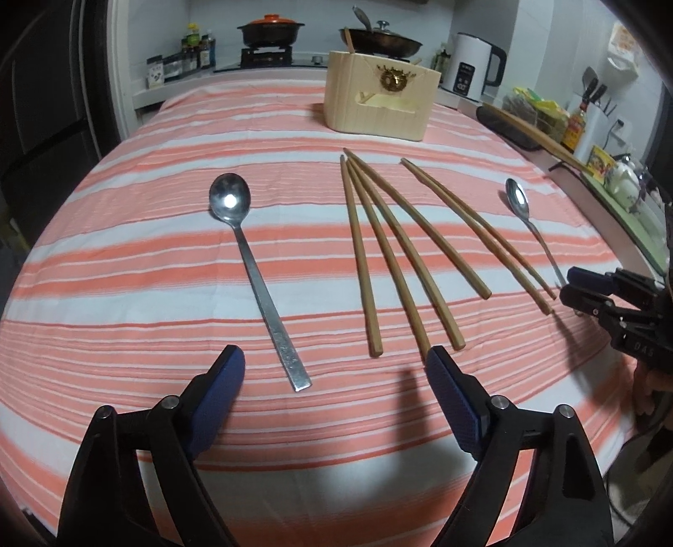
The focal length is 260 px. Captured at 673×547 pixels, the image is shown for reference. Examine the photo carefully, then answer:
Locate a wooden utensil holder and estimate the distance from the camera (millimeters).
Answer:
(378, 98), 301 millimeters

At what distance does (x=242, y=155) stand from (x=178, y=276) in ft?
0.593

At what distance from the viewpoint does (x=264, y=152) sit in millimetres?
270

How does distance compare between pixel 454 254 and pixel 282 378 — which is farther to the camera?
pixel 454 254

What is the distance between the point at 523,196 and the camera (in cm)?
25.8

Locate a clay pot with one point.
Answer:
(271,30)

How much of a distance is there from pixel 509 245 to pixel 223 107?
54.5 cm

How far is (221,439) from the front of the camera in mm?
96

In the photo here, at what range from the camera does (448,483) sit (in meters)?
0.089

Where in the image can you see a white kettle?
(470, 67)

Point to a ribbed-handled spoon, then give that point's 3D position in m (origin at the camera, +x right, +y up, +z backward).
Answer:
[532, 227], at (0.243, 0.062, -0.246)

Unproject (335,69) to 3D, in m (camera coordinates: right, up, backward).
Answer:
(0.002, 0.293, -0.277)

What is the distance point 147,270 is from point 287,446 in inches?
5.87

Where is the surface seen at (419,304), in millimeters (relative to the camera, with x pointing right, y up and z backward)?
(55, -17, -159)

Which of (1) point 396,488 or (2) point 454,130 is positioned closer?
(1) point 396,488

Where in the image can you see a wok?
(380, 40)

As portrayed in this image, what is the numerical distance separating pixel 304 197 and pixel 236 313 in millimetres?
123

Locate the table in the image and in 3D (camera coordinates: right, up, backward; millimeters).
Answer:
[125,235], at (-182, 37, -171)

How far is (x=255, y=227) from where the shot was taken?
189mm

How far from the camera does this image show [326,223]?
0.199 meters

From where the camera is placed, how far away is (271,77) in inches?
20.97

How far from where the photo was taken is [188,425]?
2.40 inches

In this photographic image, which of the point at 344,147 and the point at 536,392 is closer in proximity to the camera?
the point at 536,392
